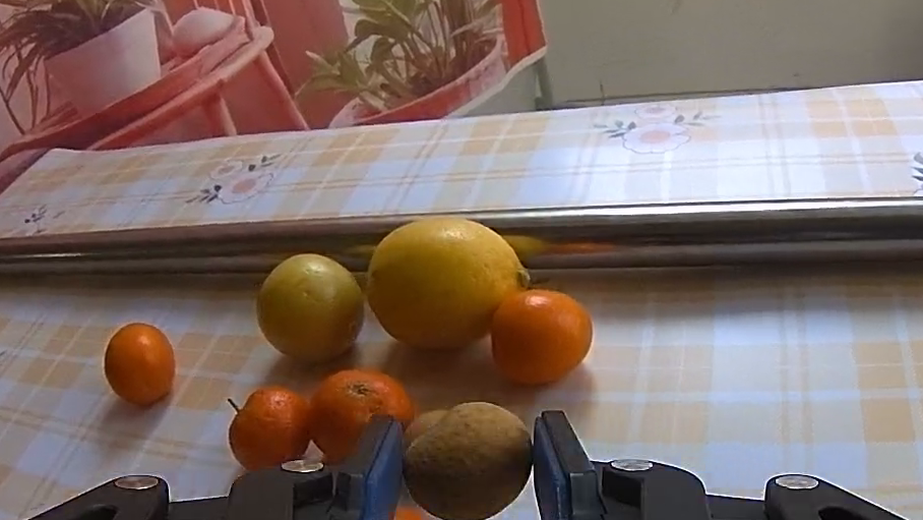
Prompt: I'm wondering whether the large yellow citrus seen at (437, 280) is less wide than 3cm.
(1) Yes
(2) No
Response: 2

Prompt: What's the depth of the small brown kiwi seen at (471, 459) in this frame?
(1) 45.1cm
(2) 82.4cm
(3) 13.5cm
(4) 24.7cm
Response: 3

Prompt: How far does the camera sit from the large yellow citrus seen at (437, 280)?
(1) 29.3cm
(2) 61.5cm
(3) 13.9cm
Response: 1

